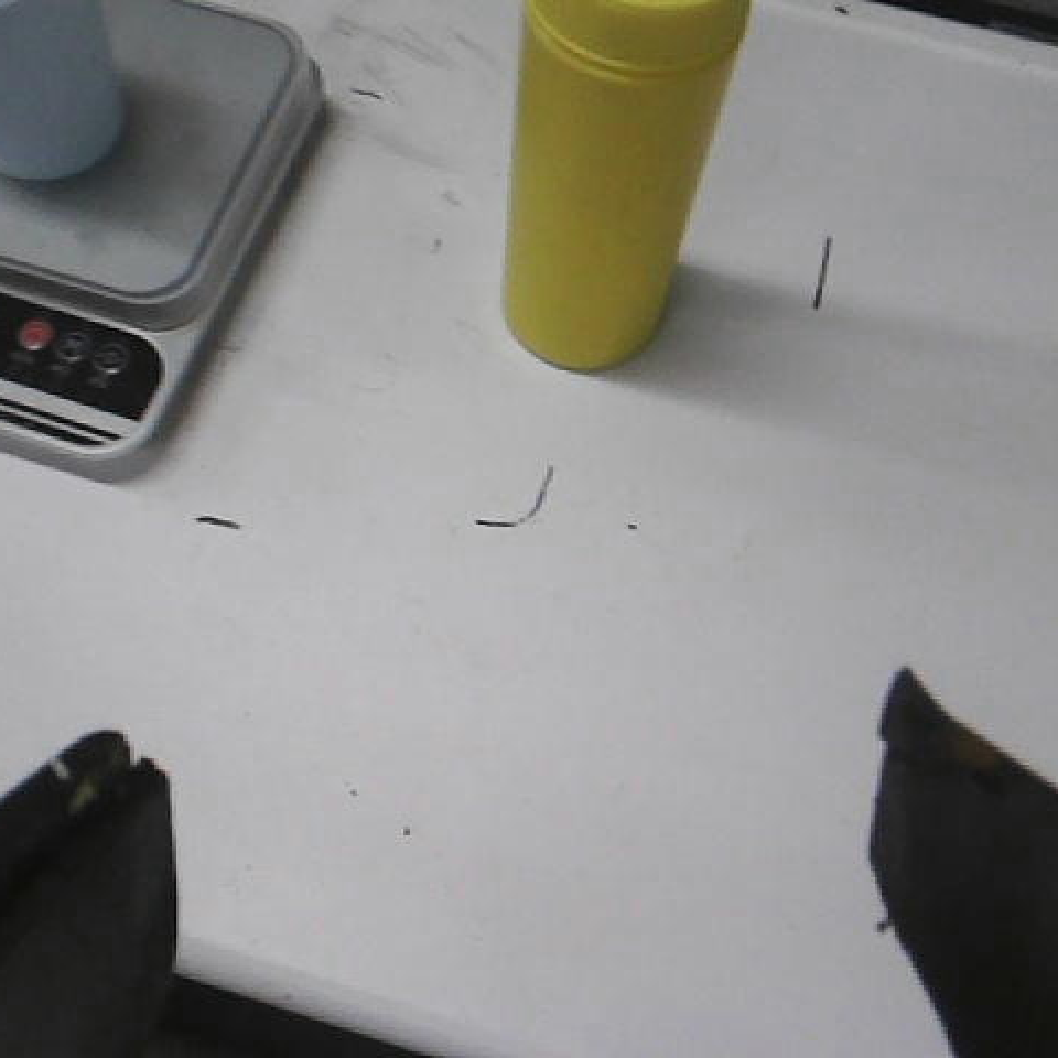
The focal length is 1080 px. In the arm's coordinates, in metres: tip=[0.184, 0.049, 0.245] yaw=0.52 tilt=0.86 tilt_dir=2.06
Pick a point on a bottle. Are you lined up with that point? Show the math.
Bottle: at (613, 179)
Spot straight below the gripper: (494, 992)
Error right in the picture: about 0.038 m
Error up in the picture: about 0.215 m
Picture right, in the arm's axes = (cos(yaw), sin(yaw)) = (cos(0.52), sin(0.52)) = (0.868, 0.497)
Picture up, in the arm's axes = (-sin(yaw), cos(yaw)) = (-0.497, 0.868)
Move = error right * picture right + error up * picture up = 0.038 * (0.868, 0.497) + 0.215 * (-0.497, 0.868) = (-0.074, 0.206) m
Goal = tip + move = (0.184, 0.049) + (-0.074, 0.206) = (0.110, 0.255) m
Length of the move = sqrt((-0.074)^2 + 0.206^2) = 0.219 m
Lined up (within 0.02 m)? 0.219 >= 0.02, so no
